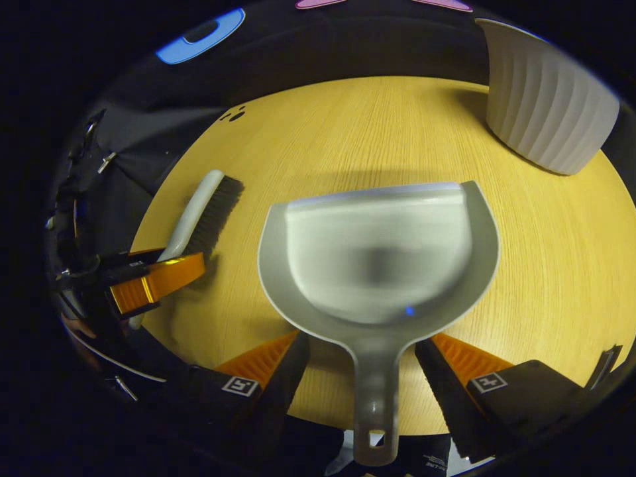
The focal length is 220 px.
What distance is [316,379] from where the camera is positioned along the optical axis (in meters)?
0.155

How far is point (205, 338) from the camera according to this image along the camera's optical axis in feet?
0.727

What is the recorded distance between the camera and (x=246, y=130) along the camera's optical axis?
0.407 metres

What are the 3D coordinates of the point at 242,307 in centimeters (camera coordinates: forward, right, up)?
(21.9, -8.8, -8.6)

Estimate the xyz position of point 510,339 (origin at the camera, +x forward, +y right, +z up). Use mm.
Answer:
(109, 167, -106)

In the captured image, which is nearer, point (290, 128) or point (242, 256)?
point (242, 256)

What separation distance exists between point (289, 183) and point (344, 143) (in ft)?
0.341

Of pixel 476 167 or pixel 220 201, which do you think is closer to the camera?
pixel 476 167

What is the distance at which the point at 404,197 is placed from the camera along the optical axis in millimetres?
174

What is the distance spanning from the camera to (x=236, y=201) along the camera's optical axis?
297 mm

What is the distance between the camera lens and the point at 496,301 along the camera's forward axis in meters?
0.131

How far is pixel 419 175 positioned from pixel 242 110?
576 mm

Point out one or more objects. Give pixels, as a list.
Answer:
- dustpan (379, 258)
- table (564, 265)

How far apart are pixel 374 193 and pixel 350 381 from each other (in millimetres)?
194

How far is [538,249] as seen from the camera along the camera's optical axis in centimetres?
12.8

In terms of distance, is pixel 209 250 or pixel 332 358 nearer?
pixel 332 358

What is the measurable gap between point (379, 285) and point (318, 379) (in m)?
0.116

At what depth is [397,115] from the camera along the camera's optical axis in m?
0.273
